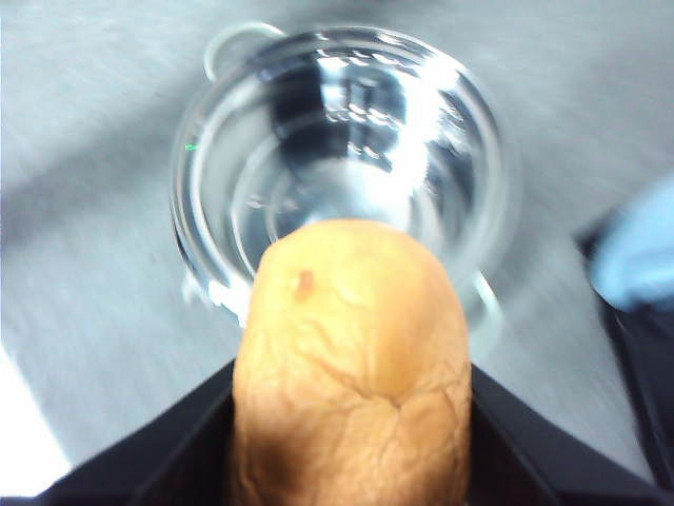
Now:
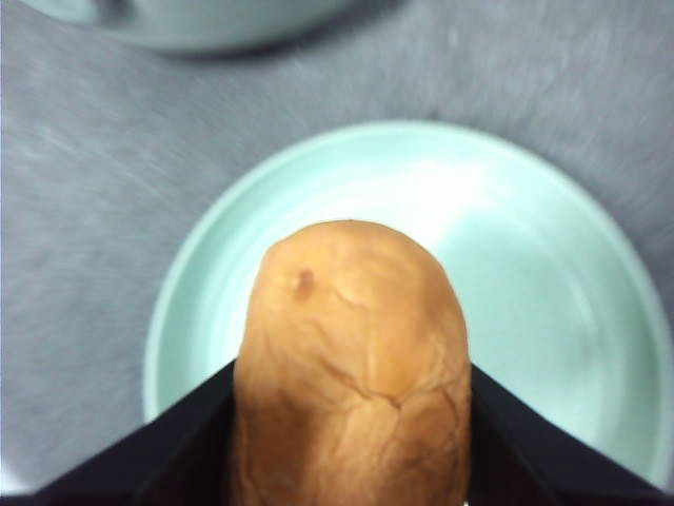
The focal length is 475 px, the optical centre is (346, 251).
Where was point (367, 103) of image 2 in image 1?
hidden
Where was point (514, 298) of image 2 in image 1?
out of view
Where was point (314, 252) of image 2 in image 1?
moved
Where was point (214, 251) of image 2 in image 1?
hidden
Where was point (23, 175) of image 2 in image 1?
[168, 365]
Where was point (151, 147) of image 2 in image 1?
hidden
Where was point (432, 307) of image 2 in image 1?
moved
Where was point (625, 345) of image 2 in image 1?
out of view
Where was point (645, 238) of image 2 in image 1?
out of view
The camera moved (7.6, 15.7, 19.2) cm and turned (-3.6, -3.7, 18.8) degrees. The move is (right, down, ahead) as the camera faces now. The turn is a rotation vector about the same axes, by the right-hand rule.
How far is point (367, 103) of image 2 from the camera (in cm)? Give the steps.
In image 1: hidden, so can't triangulate
Depth ~ 23.4 cm
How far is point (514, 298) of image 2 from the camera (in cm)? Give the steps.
In image 1: out of view, so can't triangulate
Depth ~ 19.8 cm
